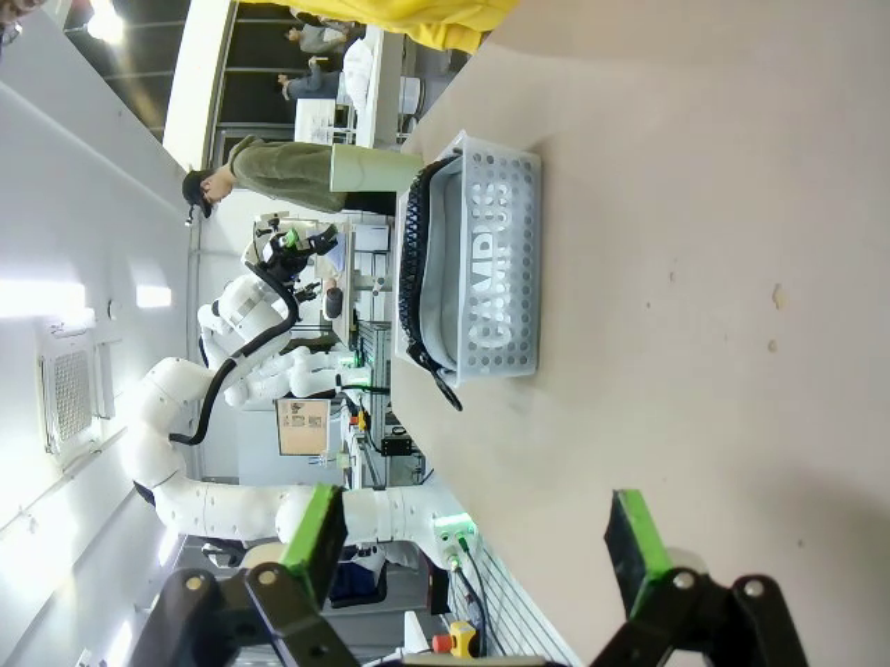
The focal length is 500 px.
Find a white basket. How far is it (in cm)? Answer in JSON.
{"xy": [492, 311], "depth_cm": 42.7}
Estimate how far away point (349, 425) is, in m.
2.755
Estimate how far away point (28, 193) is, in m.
1.767
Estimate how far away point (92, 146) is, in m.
2.346
